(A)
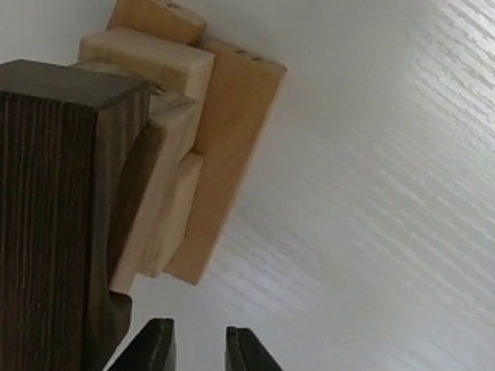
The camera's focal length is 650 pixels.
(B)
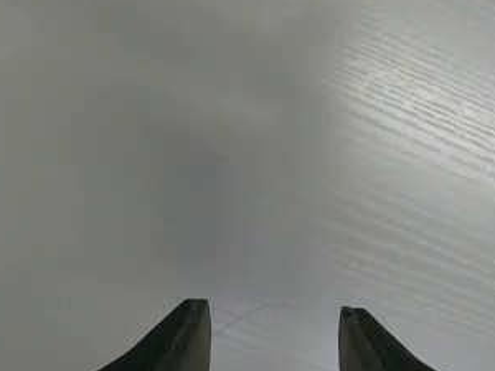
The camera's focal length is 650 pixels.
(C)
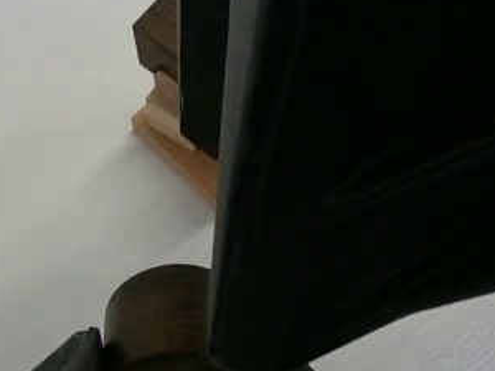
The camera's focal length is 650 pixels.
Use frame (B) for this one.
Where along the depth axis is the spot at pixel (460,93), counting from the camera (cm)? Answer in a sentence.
I'd estimate 25.5 centimetres.
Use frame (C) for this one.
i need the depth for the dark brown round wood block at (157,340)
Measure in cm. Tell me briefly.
About 12.9 centimetres from the camera.
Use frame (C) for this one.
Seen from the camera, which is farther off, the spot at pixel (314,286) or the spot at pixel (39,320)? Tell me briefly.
The spot at pixel (39,320), I'd say.
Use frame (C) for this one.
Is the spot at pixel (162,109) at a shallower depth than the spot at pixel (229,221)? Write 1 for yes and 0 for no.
0
